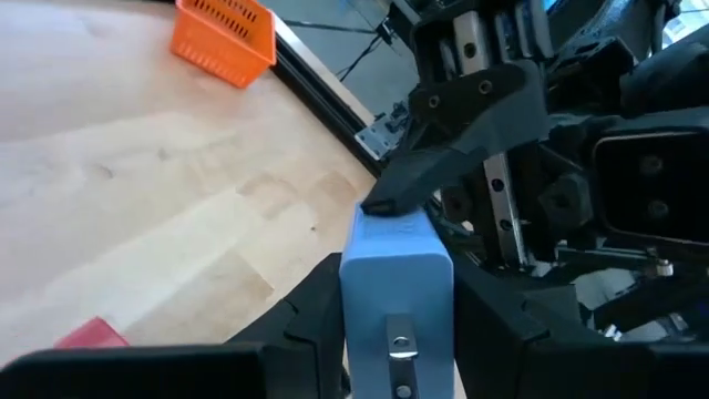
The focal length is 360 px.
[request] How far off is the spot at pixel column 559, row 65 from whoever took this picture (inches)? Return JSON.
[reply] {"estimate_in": 9.3}
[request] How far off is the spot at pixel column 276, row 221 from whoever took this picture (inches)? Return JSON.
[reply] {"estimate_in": 13.8}
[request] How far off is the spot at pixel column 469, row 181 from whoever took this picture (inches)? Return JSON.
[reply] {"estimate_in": 6.8}
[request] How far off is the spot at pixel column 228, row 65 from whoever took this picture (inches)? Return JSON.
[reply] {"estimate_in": 16.5}
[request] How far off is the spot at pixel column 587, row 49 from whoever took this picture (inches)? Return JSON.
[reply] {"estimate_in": 8.8}
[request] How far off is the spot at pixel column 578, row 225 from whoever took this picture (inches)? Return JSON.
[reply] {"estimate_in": 5.9}
